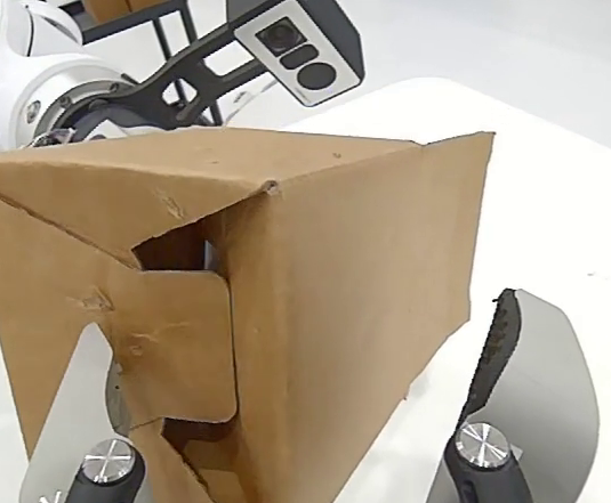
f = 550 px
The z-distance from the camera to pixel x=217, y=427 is 12 centimetres.
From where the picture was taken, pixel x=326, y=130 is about 62 centimetres away.
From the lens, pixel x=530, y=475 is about 8 centimetres away.
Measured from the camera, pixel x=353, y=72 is 25 centimetres away.
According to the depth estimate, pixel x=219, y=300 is 11 centimetres from the camera.
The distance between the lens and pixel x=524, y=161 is 50 centimetres.
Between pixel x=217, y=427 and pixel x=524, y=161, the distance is 46 centimetres.
